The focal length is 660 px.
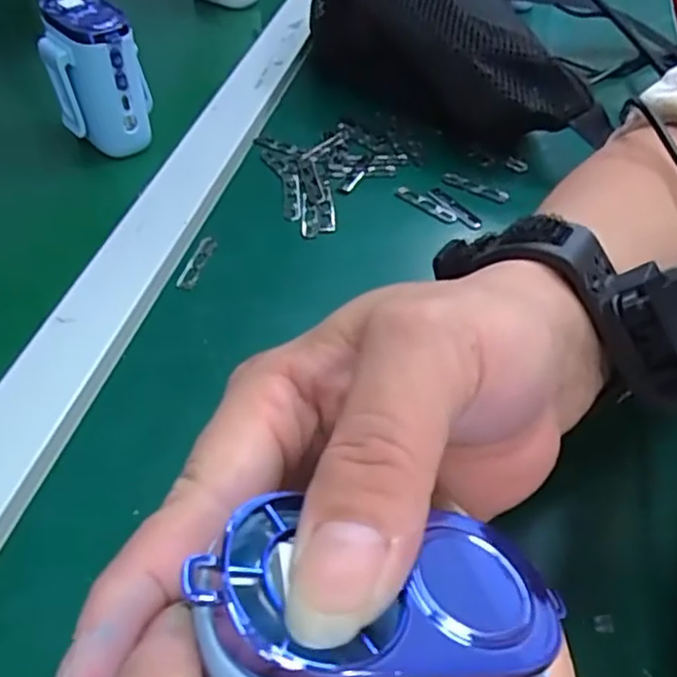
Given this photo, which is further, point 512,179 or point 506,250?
point 512,179

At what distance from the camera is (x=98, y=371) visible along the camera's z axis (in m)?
0.31

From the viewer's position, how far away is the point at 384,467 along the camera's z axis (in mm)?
115

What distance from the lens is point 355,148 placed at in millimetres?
449

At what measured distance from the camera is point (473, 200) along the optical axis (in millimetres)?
416

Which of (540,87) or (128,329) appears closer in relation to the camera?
(128,329)

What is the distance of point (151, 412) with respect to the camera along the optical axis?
300 millimetres

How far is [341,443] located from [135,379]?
0.21 meters

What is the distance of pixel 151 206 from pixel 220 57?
367 mm

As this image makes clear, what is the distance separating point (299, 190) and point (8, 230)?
589 millimetres

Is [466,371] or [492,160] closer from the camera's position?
[466,371]

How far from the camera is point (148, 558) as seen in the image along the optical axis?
0.387 feet

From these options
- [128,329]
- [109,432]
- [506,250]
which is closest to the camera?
[506,250]

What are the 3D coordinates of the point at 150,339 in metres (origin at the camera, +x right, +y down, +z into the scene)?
(-0.095, 0.001, 0.329)

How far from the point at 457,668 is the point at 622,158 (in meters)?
0.23

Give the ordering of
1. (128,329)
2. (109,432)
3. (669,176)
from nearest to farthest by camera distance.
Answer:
(669,176) < (109,432) < (128,329)

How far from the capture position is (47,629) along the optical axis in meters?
0.23

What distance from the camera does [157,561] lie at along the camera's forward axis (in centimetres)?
11.8

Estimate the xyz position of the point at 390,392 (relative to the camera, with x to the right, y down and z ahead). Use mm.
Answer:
(10, 10, 122)

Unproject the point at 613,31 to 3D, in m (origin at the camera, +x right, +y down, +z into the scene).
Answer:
(0.222, -0.248, 0.556)

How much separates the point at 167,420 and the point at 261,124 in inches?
9.95

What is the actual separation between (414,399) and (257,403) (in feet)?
0.14

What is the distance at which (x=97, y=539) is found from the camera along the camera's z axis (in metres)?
0.25
